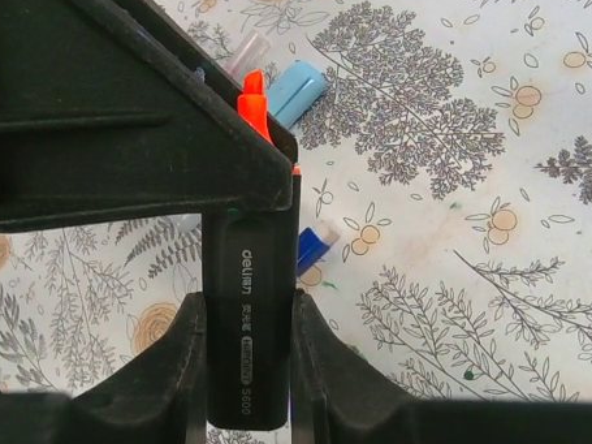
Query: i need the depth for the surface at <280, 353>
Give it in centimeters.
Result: The depth is 14 centimeters.
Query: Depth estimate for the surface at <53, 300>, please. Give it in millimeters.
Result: The camera is 334 millimeters from the surface at <53, 300>.
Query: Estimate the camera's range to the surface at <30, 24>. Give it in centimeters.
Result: Somewhere near 11 centimeters.
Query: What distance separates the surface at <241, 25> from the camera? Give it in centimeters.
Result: Roughly 33 centimeters.
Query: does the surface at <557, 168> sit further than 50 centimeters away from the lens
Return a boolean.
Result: false
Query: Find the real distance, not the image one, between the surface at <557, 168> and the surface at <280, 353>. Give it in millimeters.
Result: Somewhere around 160 millimeters.
